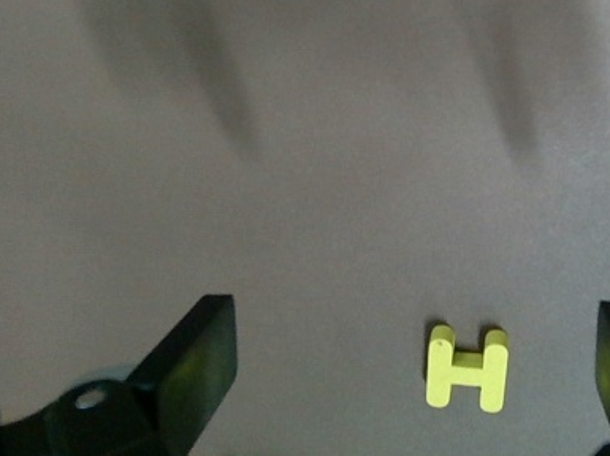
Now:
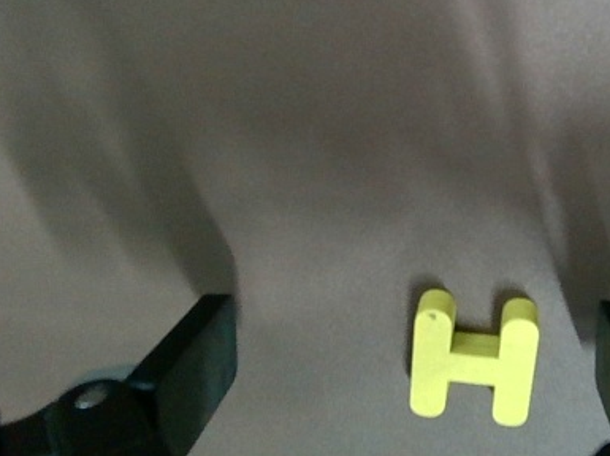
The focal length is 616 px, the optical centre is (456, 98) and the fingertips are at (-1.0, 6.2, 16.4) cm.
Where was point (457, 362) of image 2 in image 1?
[456, 371]
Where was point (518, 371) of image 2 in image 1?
[496, 376]
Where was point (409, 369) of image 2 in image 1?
[425, 377]
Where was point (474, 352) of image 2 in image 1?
[467, 365]
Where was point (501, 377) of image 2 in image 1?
[485, 381]
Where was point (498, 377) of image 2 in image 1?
[483, 381]
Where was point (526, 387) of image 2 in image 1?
[501, 386]
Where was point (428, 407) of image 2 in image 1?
[438, 401]
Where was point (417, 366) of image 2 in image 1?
[431, 375]
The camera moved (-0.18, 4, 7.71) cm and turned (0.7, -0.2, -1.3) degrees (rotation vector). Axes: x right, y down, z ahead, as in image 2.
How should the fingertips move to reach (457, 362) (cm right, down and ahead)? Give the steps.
Same point in image 1: (456, 371)
Lens distortion: small, but the parallax is too slight for a reliable depth
Depth ≈ 14.5 cm
Right of the camera = (x - centre x) * depth / focal length = (457 - 456) * 14.5 / 616 = 0.0 cm
Down from the camera = (y - centre y) * depth / focal length = (362 - 98) * 14.5 / 616 = 6.2 cm
From the fingertips = (right, down, depth) - fingertips = (0.0, 6.2, 14.5) - (-1.0, 6.2, 16.4) = (1.0, 0.0, -1.9) cm
Between the fingers? yes
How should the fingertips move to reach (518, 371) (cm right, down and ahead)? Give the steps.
Same point in image 1: (496, 376)
Lens distortion: small
Without the rotation = (496, 376) rotated by (-0.7, 0.2, 1.3) degrees = (492, 386)
Disparity in x = 492 - 518 = -26 px
Pixels from centre = 492 - 456 = 36 px
Depth = (focal length * move right - pixels from centre * move ahead) / disparity = (616 * (-0.18) - 36 * 7.71) / (-26) = (-110.88 - 277.56) / (-26) = -388.44 / (-26) = 14.9 cm
Right of the camera = (x - centre x) * depth / focal length = (518 - 456) * 14.9 / 616 = 1.5 cm
Down from the camera = (y - centre y) * depth / focal length = (371 - 98) * 14.9 / 616 = 6.6 cm
From the fingertips = (right, down, depth) - fingertips = (1.5, 6.6, 14.9) - (-1.0, 6.2, 16.4) = (2.5, 0.4, -1.5) cm
Between the fingers? maybe
